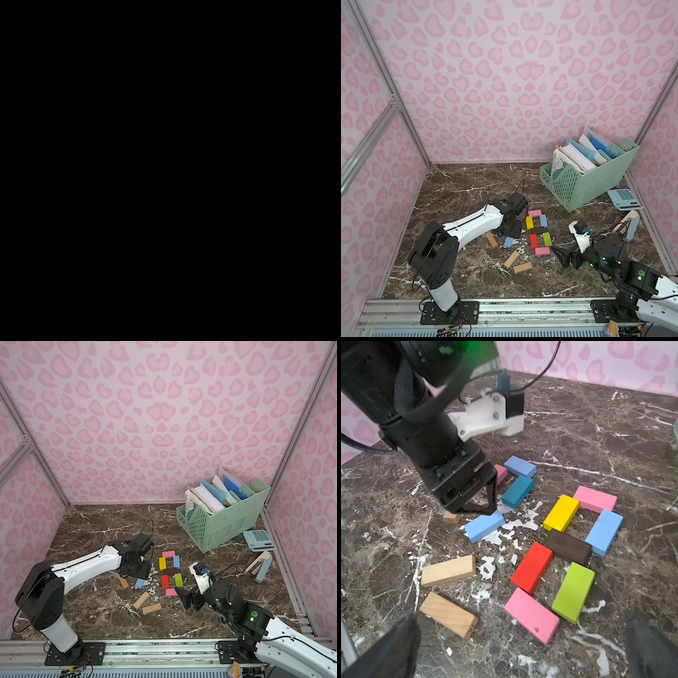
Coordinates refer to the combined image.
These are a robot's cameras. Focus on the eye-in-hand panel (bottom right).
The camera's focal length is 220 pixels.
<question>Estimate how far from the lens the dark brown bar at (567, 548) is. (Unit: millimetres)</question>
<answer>293 mm</answer>
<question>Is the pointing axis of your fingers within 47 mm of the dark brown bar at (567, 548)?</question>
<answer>nope</answer>
